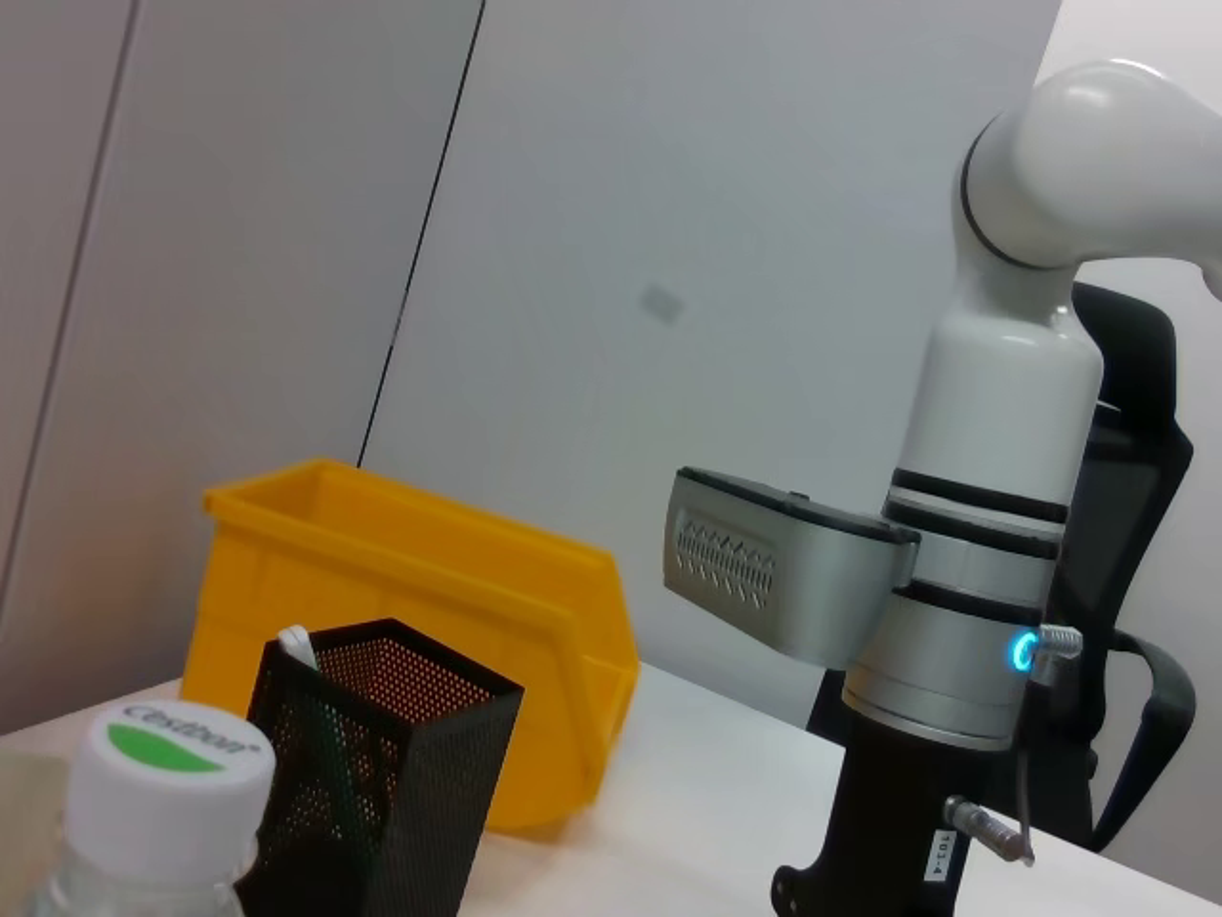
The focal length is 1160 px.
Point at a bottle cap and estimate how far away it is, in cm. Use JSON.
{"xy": [172, 774], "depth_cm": 18.3}
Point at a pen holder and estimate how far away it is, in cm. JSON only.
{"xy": [388, 736], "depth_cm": 39.1}
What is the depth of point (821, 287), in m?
0.84
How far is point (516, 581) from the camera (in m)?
0.66
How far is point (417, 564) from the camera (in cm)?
53.0
